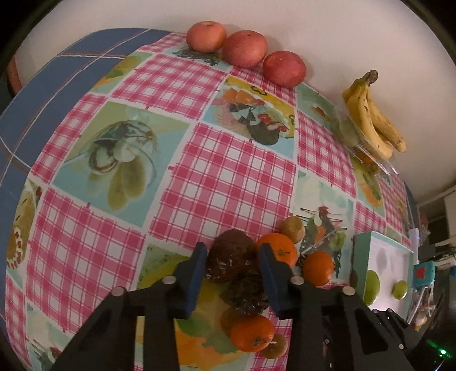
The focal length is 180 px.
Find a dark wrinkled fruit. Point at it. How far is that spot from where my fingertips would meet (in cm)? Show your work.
Where the fingertips would meet: at (230, 246), depth ≈ 13.1 cm
Dark wrinkled fruit: at (233, 251), depth ≈ 11.8 cm
Ahead = object depth − fingertip depth = 11.8 − 13.1 = -1.3 cm
Right of the fingertips ≈ 0.2 cm
Down from the fingertips ≈ 0.0 cm
Total distance = √(ahead² + right² + down²) = √((-1.3)² + 0.2² + 0.0²) = 1.3 cm
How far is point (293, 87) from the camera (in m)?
0.259
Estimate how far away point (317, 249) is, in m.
0.178
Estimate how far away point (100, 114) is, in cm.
13.9
